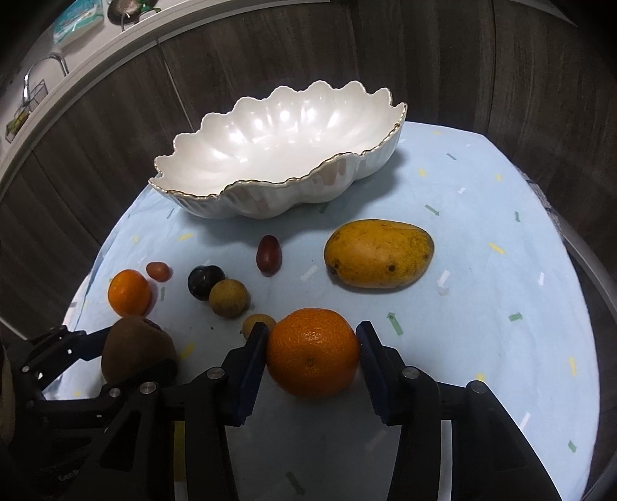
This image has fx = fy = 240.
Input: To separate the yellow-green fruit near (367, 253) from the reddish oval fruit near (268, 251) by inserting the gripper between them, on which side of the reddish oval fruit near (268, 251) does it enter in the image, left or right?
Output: right
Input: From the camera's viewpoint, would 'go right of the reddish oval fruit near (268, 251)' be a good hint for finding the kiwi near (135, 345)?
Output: no
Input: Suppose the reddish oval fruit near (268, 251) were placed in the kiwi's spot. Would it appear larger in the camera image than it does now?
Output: yes
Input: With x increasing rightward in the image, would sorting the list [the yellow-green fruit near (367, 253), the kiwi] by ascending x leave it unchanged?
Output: no
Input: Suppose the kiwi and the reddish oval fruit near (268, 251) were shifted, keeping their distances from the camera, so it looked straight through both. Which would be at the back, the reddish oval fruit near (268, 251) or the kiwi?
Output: the reddish oval fruit
